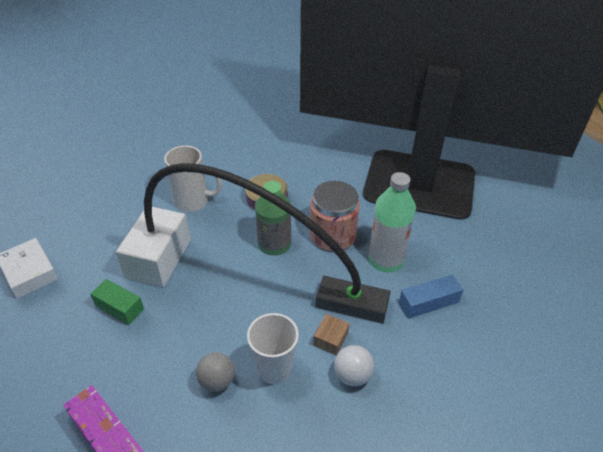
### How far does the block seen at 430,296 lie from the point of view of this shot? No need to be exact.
roughly 954 millimeters

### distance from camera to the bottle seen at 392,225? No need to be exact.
roughly 947 millimeters

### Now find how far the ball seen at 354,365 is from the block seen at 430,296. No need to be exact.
roughly 199 millimeters

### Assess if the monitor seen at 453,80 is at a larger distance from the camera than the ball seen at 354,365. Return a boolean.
true

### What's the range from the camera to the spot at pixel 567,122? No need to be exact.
roughly 1009 millimeters

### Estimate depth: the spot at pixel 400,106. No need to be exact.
roughly 1075 millimeters

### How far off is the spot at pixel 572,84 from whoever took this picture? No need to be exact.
roughly 958 millimeters

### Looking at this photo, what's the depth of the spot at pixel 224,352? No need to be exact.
roughly 918 millimeters

